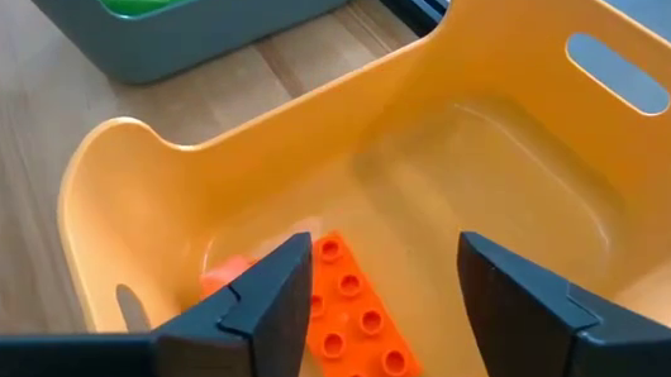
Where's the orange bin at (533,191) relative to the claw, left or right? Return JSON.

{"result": "right"}

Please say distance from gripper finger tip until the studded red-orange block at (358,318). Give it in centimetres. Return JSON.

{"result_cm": 5.4}

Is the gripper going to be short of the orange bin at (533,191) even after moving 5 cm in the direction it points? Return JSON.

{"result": true}

